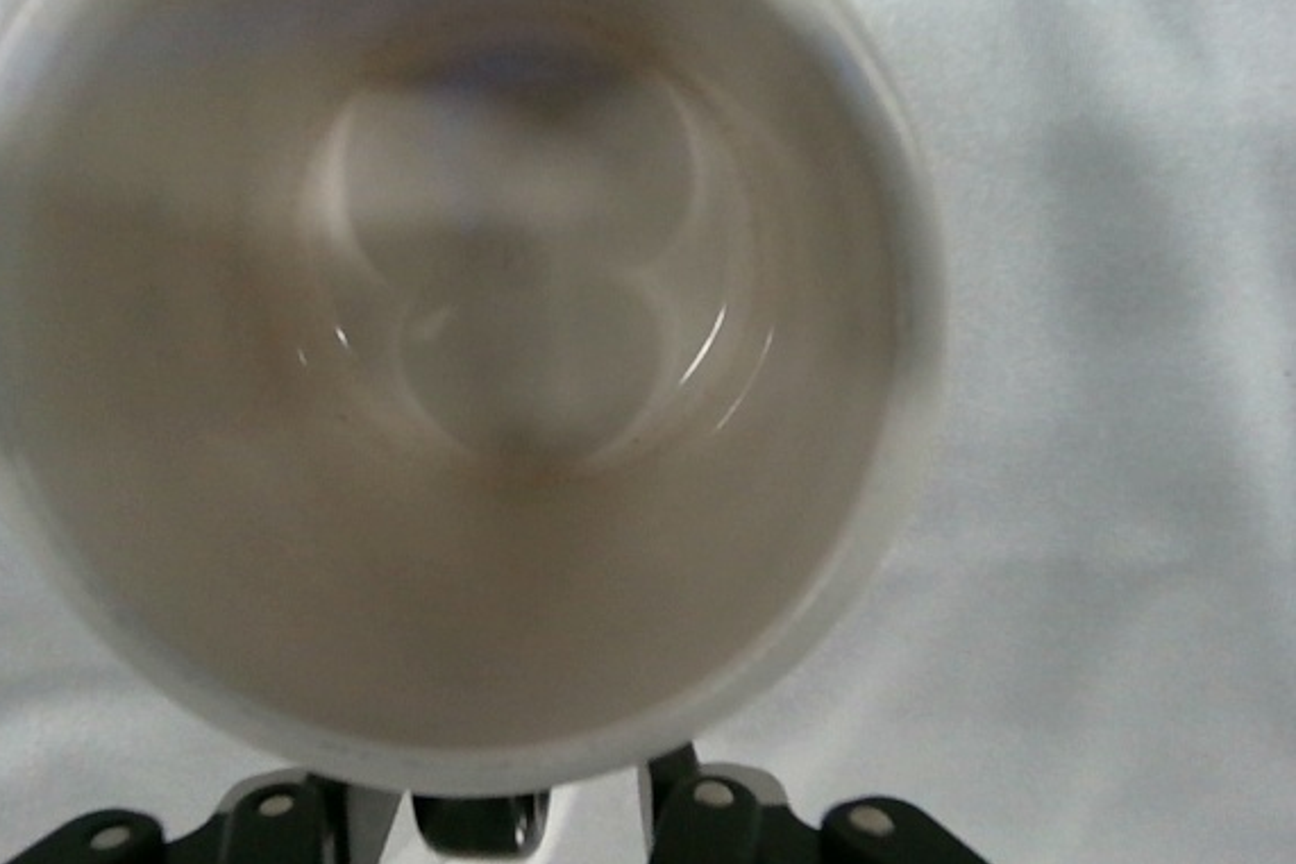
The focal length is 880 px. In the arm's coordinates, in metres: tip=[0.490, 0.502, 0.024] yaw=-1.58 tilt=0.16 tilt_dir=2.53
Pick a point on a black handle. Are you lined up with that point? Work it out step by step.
Black handle: at (475, 828)
Where the gripper would land: (517, 717)
Offset right in the image ≈ -0.001 m
Offset up in the image ≈ 0.005 m (measured in the arm's xy plane; from this camera angle, the point appears below the landing spot)
Image right, in the arm's axes = (cos(yaw), sin(yaw)) = (cos(-1.58), sin(-1.58)) = (-0.009, -1.000)
Image up, in the arm's axes = (-sin(yaw), cos(yaw)) = (1.000, -0.009)
Move = offset right · image right + offset up · image up = -0.001 · (-0.009, -1.000) + 0.005 · (1.000, -0.009) = (0.005, 0.001) m
Target = tip + move = (0.490, 0.502) + (0.005, 0.001) = (0.495, 0.503) m
Distance to move = √(0.005² + 0.001²) = 0.005 m
Lined up (within 0.02 m)? 0.005 < 0.02, so yes
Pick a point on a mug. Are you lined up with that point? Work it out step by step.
Mug: at (459, 305)
Where the gripper would land: (517, 717)
Offset right in the image ≈ -0.011 m
Offset up in the image ≈ 0.075 m
Image right, in the arm's axes = (cos(yaw), sin(yaw)) = (cos(-1.58), sin(-1.58)) = (-0.009, -1.000)
Image up, in the arm's axes = (-sin(yaw), cos(yaw)) = (1.000, -0.009)
Move = offset right · image right + offset up · image up = -0.011 · (-0.009, -1.000) + 0.075 · (1.000, -0.009) = (0.075, 0.010) m
Target = tip + move = (0.490, 0.502) + (0.075, 0.010) = (0.565, 0.512) m
Distance to move = √(0.075² + 0.010²) = 0.076 m
Lined up (within 0.02 m)? 0.076 ≥ 0.02, so no
